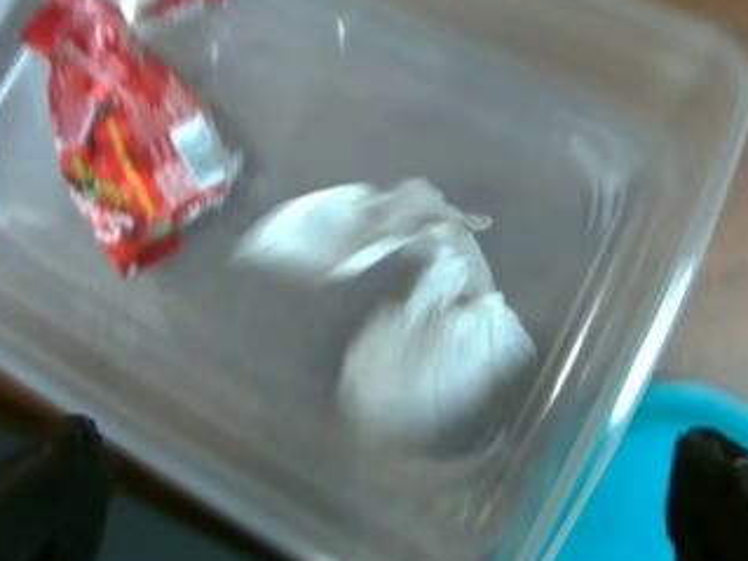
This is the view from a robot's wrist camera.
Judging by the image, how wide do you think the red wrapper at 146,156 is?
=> 0.062 m
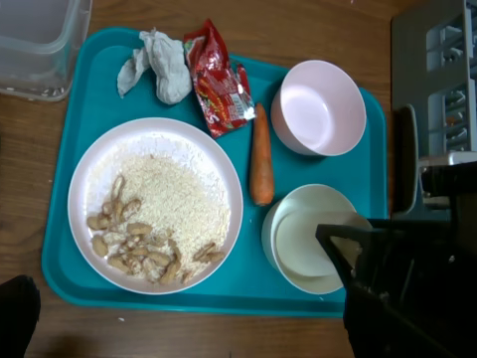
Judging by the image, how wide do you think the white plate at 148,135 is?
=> 0.186 m
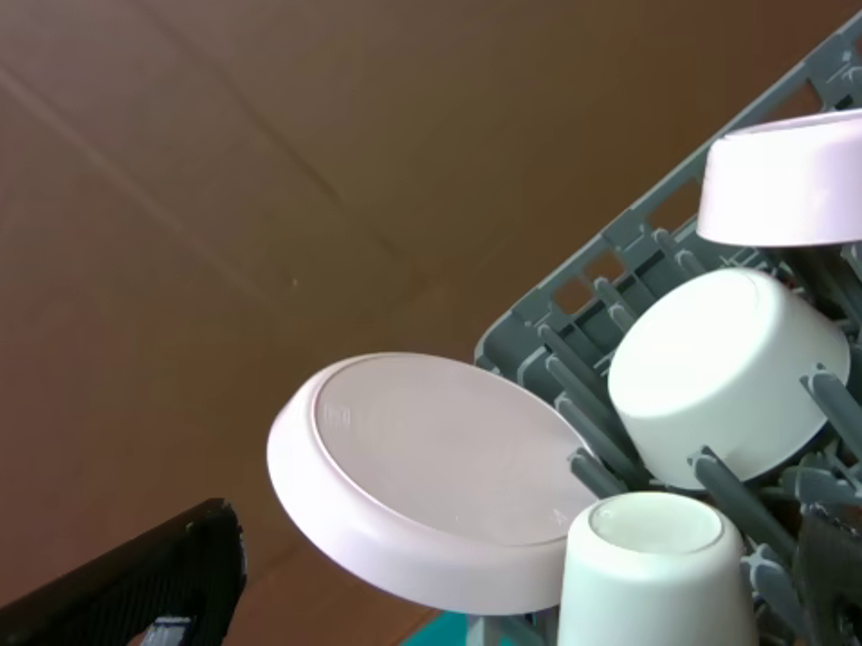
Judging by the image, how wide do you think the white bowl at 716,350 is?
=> 0.105 m
